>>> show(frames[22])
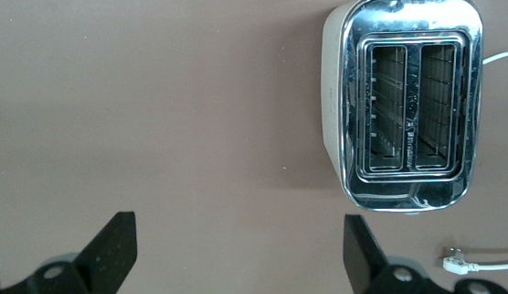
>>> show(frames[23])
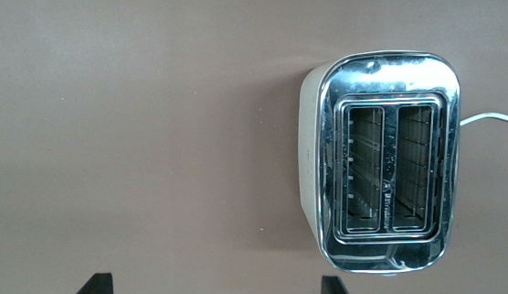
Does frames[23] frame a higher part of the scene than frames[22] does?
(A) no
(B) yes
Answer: B
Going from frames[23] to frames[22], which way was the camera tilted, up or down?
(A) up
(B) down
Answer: B
